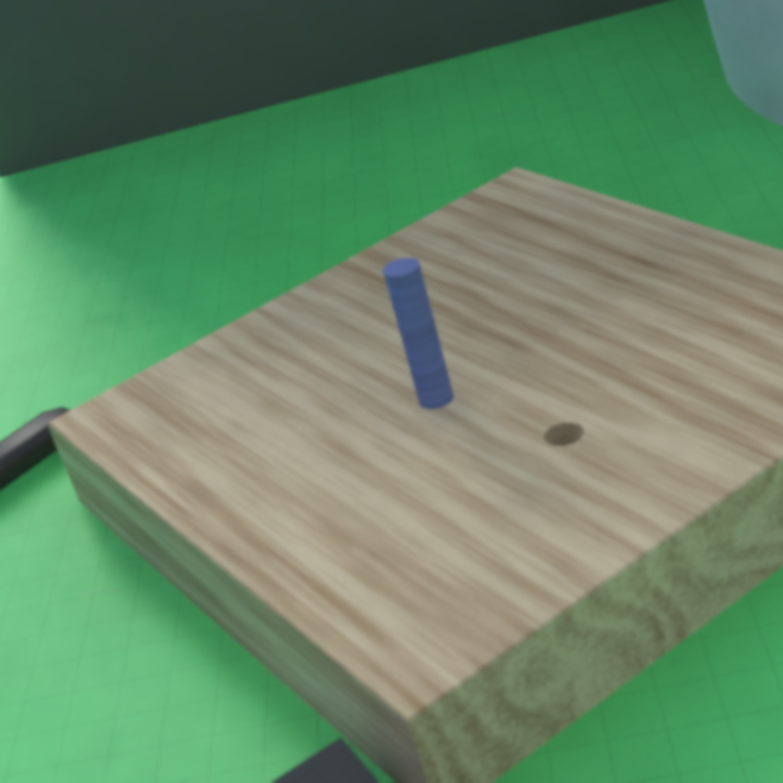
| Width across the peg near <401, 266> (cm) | 1 |
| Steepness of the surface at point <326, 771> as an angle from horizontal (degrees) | 10 |
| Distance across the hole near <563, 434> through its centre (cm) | 1 |
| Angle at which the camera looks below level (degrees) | 31 |
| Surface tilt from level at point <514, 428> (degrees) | 0 |
